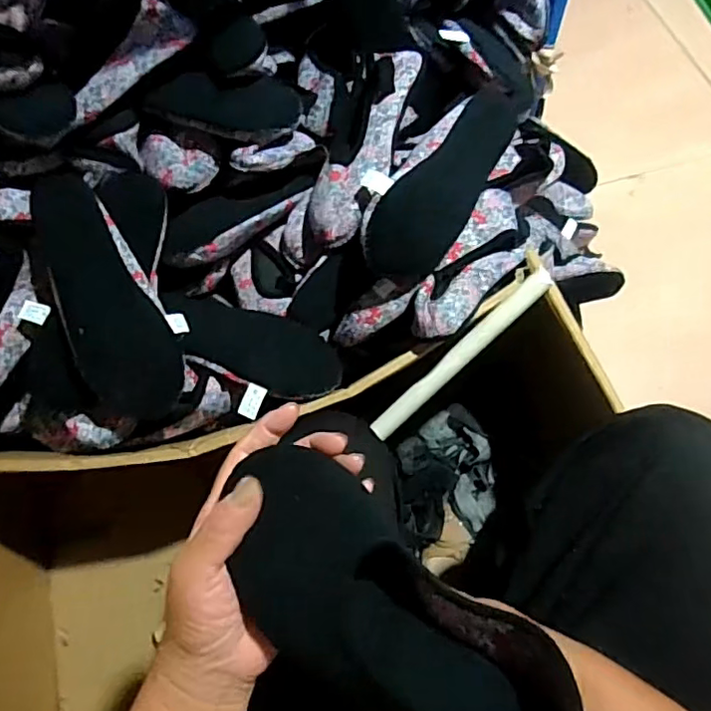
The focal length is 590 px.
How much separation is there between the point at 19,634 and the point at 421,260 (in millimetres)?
661

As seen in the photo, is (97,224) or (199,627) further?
(97,224)

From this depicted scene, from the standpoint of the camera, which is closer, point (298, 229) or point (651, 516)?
point (651, 516)

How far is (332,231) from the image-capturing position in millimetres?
661

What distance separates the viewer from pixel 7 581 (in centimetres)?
74.1

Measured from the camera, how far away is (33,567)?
791 mm

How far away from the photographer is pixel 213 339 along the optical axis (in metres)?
0.79

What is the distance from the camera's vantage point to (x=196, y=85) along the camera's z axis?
69.4 centimetres

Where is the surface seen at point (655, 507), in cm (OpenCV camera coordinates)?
(22.7, 11.4, 43.9)

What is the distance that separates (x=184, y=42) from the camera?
27.33 inches

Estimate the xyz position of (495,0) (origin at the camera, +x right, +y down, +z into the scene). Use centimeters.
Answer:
(19.6, -49.8, 80.7)

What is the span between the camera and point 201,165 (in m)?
0.72

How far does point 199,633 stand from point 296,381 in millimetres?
515

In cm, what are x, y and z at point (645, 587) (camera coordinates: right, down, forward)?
(21.3, 16.9, 42.8)

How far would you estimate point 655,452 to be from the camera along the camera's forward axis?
452 millimetres

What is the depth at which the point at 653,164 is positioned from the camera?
3.784ft

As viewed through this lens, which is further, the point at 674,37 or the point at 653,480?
the point at 674,37

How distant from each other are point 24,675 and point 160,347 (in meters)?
0.45

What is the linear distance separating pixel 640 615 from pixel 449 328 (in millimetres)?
310

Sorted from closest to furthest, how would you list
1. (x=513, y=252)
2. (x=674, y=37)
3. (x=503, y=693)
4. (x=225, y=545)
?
(x=225, y=545) < (x=503, y=693) < (x=513, y=252) < (x=674, y=37)

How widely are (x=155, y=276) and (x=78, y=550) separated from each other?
431 mm

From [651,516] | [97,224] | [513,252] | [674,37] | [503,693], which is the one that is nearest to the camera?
[503,693]

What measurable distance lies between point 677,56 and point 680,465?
1.24 metres
